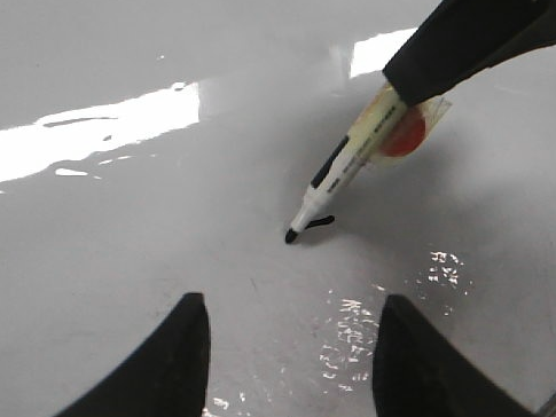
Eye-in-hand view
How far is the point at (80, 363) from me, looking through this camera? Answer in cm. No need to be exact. 20 centimetres
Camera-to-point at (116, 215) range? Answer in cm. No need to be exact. 23 centimetres
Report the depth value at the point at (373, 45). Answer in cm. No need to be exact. 35 centimetres
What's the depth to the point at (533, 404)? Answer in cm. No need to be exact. 29 centimetres
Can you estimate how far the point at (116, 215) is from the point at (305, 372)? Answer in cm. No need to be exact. 10 centimetres
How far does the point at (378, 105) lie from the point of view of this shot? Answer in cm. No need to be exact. 24 centimetres
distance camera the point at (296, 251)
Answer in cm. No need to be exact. 27 centimetres
